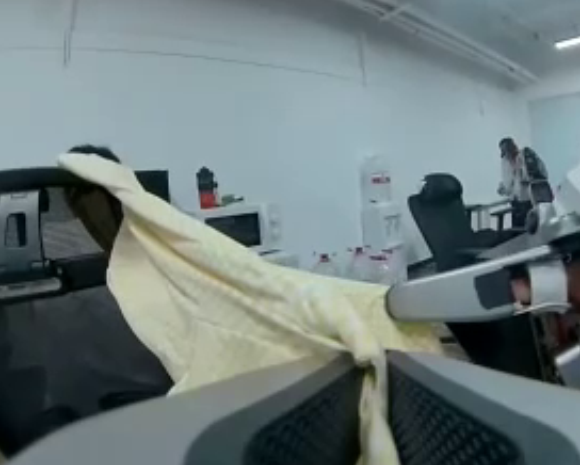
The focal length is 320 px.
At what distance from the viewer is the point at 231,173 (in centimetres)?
254.9

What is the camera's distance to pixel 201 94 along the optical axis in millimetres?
2371

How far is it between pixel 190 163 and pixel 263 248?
3.713 feet

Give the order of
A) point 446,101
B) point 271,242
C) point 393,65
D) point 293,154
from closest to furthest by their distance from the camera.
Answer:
point 271,242 < point 293,154 < point 393,65 < point 446,101

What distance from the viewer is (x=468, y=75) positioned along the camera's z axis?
396.0 cm

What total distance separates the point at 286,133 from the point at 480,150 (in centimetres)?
328.9

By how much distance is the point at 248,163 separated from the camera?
102.26 inches

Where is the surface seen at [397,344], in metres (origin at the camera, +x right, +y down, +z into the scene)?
(0.062, 0.069, 0.183)

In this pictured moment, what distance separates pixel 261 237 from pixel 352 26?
2658 mm

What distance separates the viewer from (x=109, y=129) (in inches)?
83.10

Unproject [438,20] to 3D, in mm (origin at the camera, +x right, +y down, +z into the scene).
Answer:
(1482, -2255, 2684)

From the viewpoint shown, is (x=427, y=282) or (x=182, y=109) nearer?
(x=427, y=282)

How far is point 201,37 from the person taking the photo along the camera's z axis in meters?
2.300

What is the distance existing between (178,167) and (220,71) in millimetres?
835

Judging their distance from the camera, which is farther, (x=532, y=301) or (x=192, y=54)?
(x=192, y=54)

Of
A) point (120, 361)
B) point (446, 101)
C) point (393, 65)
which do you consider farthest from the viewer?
point (446, 101)

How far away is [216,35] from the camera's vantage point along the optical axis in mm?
2344

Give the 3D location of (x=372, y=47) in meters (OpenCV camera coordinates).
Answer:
(0.832, -2.026, 3.075)

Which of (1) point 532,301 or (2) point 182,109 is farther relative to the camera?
(2) point 182,109

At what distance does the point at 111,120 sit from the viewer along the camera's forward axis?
2.110 meters

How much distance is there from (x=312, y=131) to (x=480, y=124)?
10.260 feet

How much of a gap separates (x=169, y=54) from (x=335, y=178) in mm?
1775

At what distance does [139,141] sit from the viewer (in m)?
2.213
